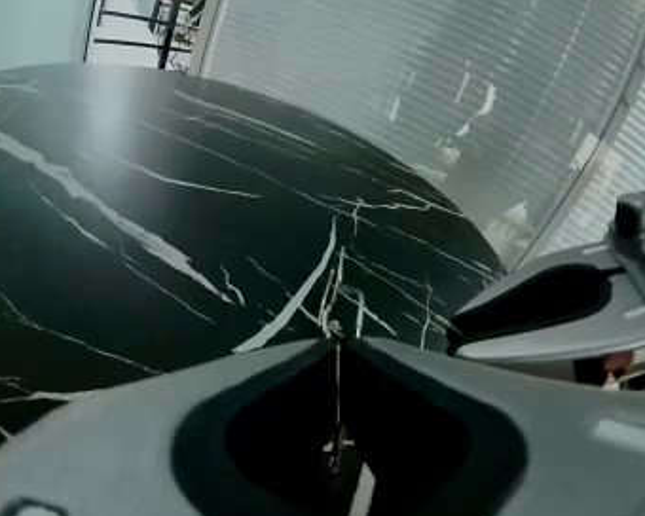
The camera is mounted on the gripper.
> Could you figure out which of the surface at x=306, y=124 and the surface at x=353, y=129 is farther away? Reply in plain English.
Checking the surface at x=306, y=124 against the surface at x=353, y=129, the farther from the camera turns out to be the surface at x=353, y=129.
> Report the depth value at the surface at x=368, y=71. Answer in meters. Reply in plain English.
The distance from the camera to the surface at x=368, y=71 is 0.581 meters.
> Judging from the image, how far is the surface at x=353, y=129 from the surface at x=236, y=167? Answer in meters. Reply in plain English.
The surface at x=236, y=167 lies at a distance from the surface at x=353, y=129 of about 0.466 meters.
